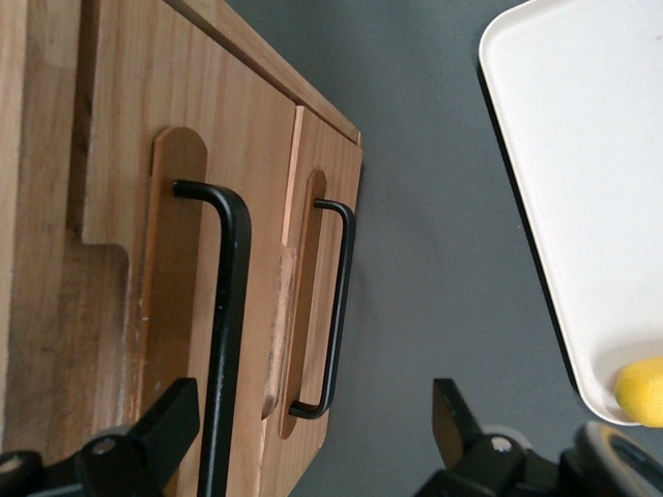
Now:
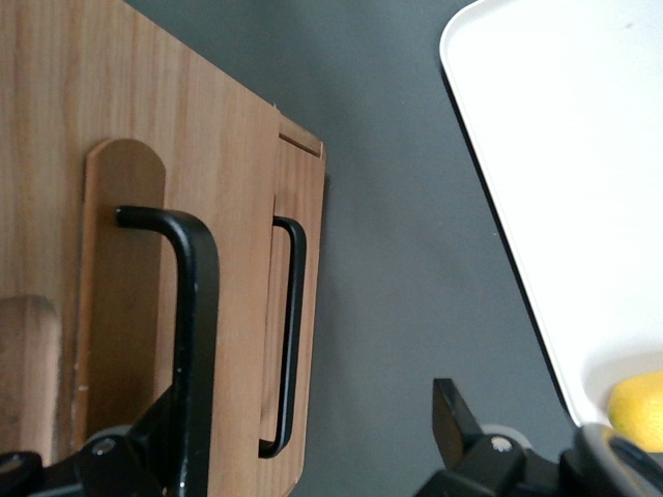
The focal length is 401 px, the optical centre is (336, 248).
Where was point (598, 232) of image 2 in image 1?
[616, 228]
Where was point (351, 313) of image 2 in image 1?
[379, 293]
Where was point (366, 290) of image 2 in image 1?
[394, 273]
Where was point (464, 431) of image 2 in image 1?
on the gripper
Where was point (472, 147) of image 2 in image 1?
[503, 144]
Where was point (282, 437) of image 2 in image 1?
[326, 400]
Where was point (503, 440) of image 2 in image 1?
on the gripper
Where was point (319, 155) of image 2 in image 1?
[357, 144]
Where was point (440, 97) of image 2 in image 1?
[475, 95]
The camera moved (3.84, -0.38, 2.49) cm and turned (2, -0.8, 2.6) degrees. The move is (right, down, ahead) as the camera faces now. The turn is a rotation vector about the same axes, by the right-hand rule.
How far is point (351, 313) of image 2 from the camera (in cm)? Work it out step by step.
Match in image 1: (379, 293)
Lens distortion: small
Without the rotation = (379, 293) rotated by (-2, 0.8, -2.6) degrees = (387, 305)
Shift in x = 387 - 351 = 36 px
Pixels from centre = 387 - 336 = 51 px
Depth = (focal length * move right - pixels from centre * move ahead) / shift = (401 * 3.84 - 51 * 2.49) / 36 = (1539.84 - 126.99) / 36 = 1412.85 / 36 = 39.2 cm
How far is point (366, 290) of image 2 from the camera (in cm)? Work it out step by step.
Match in image 1: (394, 273)
Lens distortion: small
Without the rotation = (394, 273) rotated by (-2, 0.8, -2.6) degrees = (401, 284)
Shift in x = 401 - 366 = 35 px
Pixels from centre = 401 - 336 = 65 px
Depth = (focal length * move right - pixels from centre * move ahead) / shift = (401 * 3.84 - 65 * 2.49) / 35 = (1539.84 - 161.85) / 35 = 1377.99 / 35 = 39.4 cm
